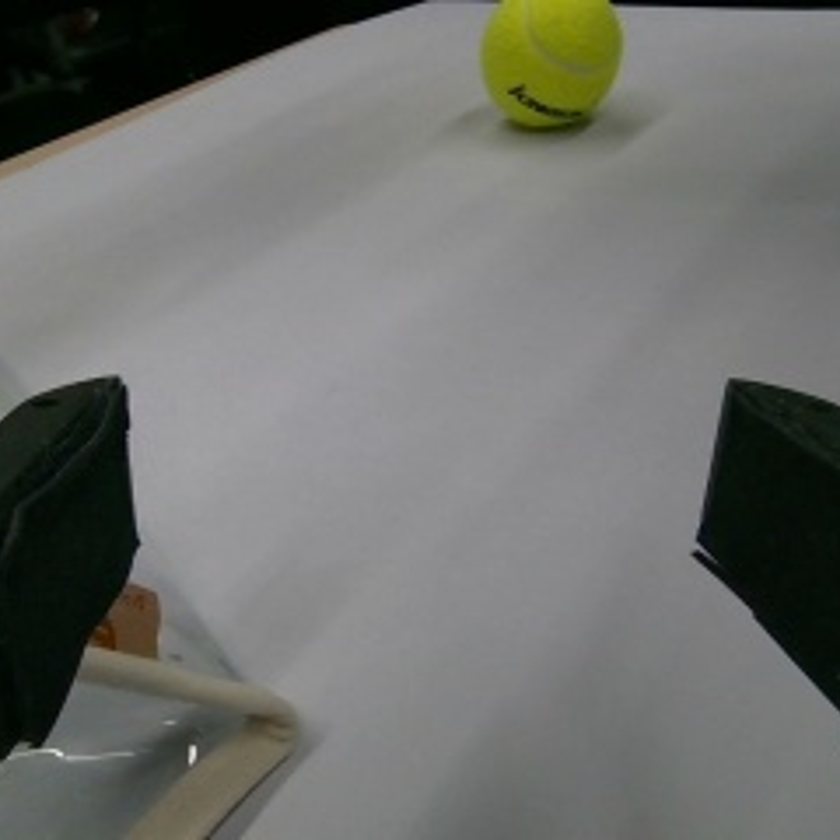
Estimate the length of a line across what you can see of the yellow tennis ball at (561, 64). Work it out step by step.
Physical size: about 6.3 cm
Endpoints: (481, 64), (617, 64)
Size in pixels = 617 - 481 = 136 px
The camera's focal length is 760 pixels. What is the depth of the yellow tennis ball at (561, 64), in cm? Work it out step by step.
Distance from the camera = focal length * physical size / size in pixels = 760 * 6.3 / 136 = 35.2 cm
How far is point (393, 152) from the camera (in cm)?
39.1
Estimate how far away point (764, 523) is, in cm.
8.6
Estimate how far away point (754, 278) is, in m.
0.26
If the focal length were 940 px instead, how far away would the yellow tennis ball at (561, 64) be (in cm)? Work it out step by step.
Distance from the camera = focal length * physical size / size in pixels = 940 * 6.3 / 136 = 43.5 cm
